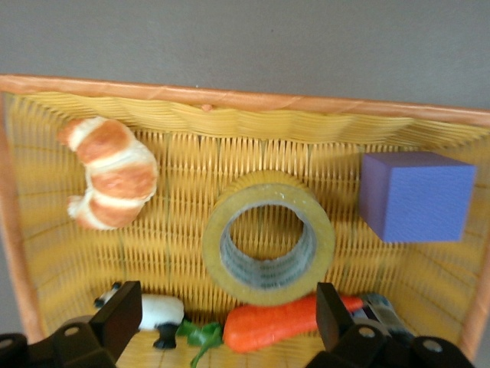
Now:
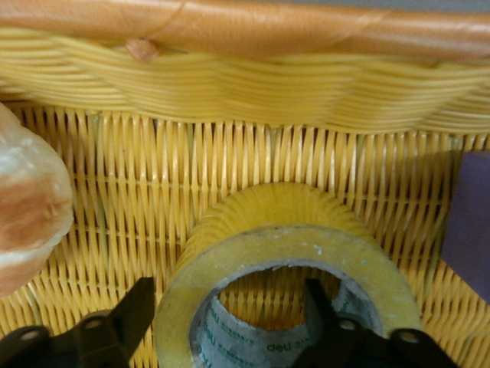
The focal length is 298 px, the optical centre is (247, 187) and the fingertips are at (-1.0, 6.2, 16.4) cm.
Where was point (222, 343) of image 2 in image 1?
[234, 260]
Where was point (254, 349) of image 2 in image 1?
[252, 267]
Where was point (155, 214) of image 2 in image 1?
[197, 188]
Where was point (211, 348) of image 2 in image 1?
[229, 259]
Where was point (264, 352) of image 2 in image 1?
[258, 269]
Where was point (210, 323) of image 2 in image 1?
[228, 248]
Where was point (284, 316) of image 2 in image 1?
[270, 253]
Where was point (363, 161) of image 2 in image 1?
[311, 158]
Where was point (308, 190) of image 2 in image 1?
[281, 173]
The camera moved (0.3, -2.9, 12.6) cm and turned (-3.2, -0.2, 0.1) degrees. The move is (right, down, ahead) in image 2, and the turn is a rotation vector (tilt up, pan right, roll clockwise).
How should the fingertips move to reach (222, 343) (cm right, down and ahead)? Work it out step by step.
Same point in image 1: (234, 260)
Lens distortion: small
Corrected for the turn = (234, 260) rotated by (3.2, 0.2, -0.1) degrees = (235, 243)
Parallax in y = 243 − 343 = -100 px
Pixels from centre = 243 − 187 = 56 px
Depth = (focal length × move down − pixels from centre × move ahead) / parallax = (298 × (-2.9) − 56 × 12.6) / (-100) = (-864.2 − 705.6) / (-100) = -1569.8 / (-100) = 15.7 cm
Right of the camera = (x − centre x) × depth / focal length = (222 − 247) × 15.7 / 298 = -1.3 cm
Down from the camera = (y − centre y) × depth / focal length = (343 − 187) × 15.7 / 298 = 8.2 cm
Offset = (right, down, depth) − fingertips = (-1.3, 8.2, 15.7) − (-1.0, 6.2, 16.4) = (-0.3, 2.0, -0.7) cm
Between the fingers? no
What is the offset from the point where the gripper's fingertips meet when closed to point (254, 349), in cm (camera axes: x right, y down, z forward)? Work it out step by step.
Same point in image 1: (252, 267)
Lens distortion: small
Corrected for the turn = (252, 267) rotated by (3.2, 0.2, -0.1) degrees = (253, 249)
Parallax in y = 249 − 349 = -100 px
Pixels from centre = 249 − 187 = 62 px
Depth = (focal length × move down − pixels from centre × move ahead) / parallax = (298 × (-2.9) − 62 × 12.6) / (-100) = (-864.2 − 781.2) / (-100) = -1645.4 / (-100) = 16.5 cm
Right of the camera = (x − centre x) × depth / focal length = (254 − 247) × 16.5 / 298 = 0.4 cm
Down from the camera = (y − centre y) × depth / focal length = (349 − 187) × 16.5 / 298 = 9.0 cm
Offset = (right, down, depth) − fingertips = (0.4, 9.0, 16.5) − (-1.0, 6.2, 16.4) = (1.4, 2.8, 0.1) cm
Between the fingers? no
